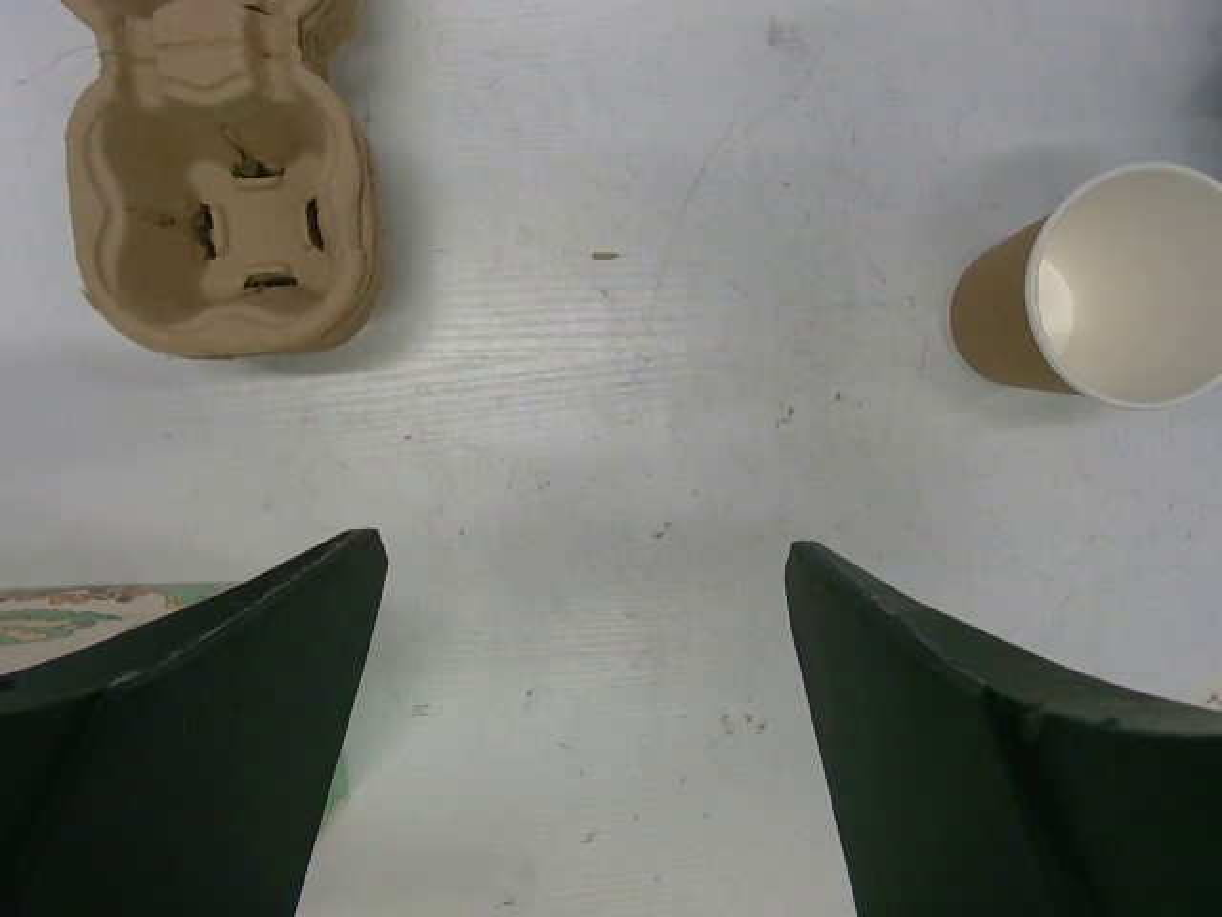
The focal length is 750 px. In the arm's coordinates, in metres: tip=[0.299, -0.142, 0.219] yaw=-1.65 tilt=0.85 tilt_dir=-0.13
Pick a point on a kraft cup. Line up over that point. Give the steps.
Kraft cup: at (1096, 304)
Where the gripper would land: (575, 488)
Error right in the image ≈ 0.245 m
Error up in the image ≈ 0.089 m
Image right, in the arm's axes = (cos(yaw), sin(yaw)) = (cos(-1.65), sin(-1.65)) = (-0.079, -0.997)
Image up, in the arm's axes = (-sin(yaw), cos(yaw)) = (0.997, -0.079)
Move = error right · image right + error up · image up = 0.245 · (-0.079, -0.997) + 0.089 · (0.997, -0.079) = (0.069, -0.251) m
Goal = tip + move = (0.299, -0.142) + (0.069, -0.251) = (0.368, -0.393) m
Distance to move = √(0.069² + (-0.251)²) = 0.260 m
Lined up before moving (within 0.02 m)? 0.260 ≥ 0.02, so no
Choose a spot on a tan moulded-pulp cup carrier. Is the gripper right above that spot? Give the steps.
Tan moulded-pulp cup carrier: at (222, 191)
Where the gripper would land: (575, 488)
Error right in the image ≈ -0.147 m
Error up in the image ≈ 0.123 m
Image right, in the arm's axes = (cos(yaw), sin(yaw)) = (cos(-1.65), sin(-1.65)) = (-0.079, -0.997)
Image up, in the arm's axes = (-sin(yaw), cos(yaw)) = (0.997, -0.079)
Move = error right · image right + error up · image up = -0.147 · (-0.079, -0.997) + 0.123 · (0.997, -0.079) = (0.134, 0.137) m
Goal = tip + move = (0.299, -0.142) + (0.134, 0.137) = (0.433, -0.005) m
Distance to move = √(0.134² + 0.137²) = 0.192 m
Lined up (within 0.02 m)? 0.192 ≥ 0.02, so no
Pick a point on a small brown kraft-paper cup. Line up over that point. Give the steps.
Small brown kraft-paper cup: at (990, 319)
Where the gripper would land: (575, 488)
Error right in the image ≈ 0.169 m
Error up in the image ≈ 0.074 m
Image right, in the arm's axes = (cos(yaw), sin(yaw)) = (cos(-1.65), sin(-1.65)) = (-0.079, -0.997)
Image up, in the arm's axes = (-sin(yaw), cos(yaw)) = (0.997, -0.079)
Move = error right · image right + error up · image up = 0.169 · (-0.079, -0.997) + 0.074 · (0.997, -0.079) = (0.060, -0.174) m
Goal = tip + move = (0.299, -0.142) + (0.060, -0.174) = (0.359, -0.316) m
Distance to move = √(0.060² + (-0.174)²) = 0.184 m
Lined up before moving (within 0.02 m)? 0.184 ≥ 0.02, so no
